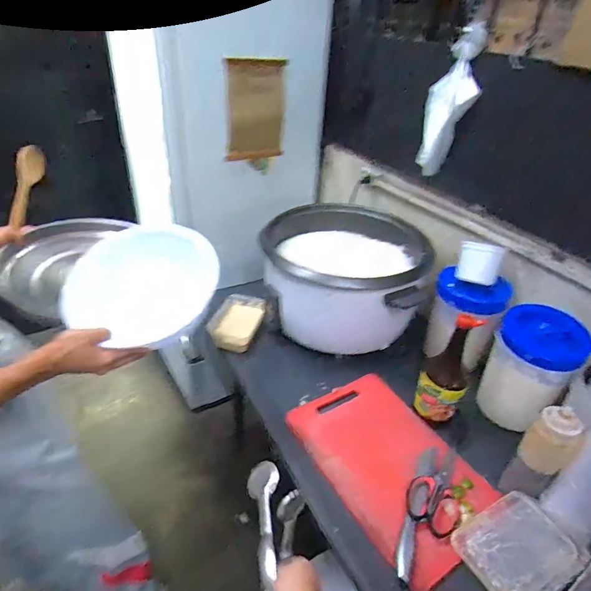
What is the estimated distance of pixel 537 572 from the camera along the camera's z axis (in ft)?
2.072

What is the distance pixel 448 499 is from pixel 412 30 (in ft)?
3.723

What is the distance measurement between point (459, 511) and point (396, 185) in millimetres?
861

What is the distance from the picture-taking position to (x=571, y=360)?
0.817 m

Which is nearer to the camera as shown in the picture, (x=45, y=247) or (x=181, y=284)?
(x=181, y=284)

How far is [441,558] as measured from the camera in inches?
26.31

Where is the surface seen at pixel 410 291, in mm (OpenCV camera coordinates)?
(265, -9, 937)

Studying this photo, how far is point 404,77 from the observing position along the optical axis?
44.47 inches

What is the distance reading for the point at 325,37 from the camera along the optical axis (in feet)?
4.282

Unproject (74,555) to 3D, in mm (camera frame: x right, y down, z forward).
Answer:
(-438, 515, 807)

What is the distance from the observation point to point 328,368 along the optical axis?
1090 millimetres

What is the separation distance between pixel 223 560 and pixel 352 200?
4.333ft

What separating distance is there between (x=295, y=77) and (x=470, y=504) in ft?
4.510

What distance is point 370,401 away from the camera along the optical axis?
918mm

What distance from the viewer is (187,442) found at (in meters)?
1.593

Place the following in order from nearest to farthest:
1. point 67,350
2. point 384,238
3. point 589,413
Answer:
point 67,350 < point 589,413 < point 384,238

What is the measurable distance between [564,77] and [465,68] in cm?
28.1

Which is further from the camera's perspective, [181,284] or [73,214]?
[73,214]

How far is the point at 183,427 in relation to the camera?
1.615m

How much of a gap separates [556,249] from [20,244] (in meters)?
1.181

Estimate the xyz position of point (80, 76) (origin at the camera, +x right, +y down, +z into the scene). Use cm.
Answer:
(-79.6, -80.8, 150.4)

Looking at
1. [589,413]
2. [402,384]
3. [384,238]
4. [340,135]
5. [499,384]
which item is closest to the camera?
[589,413]

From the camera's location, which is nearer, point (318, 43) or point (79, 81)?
point (318, 43)
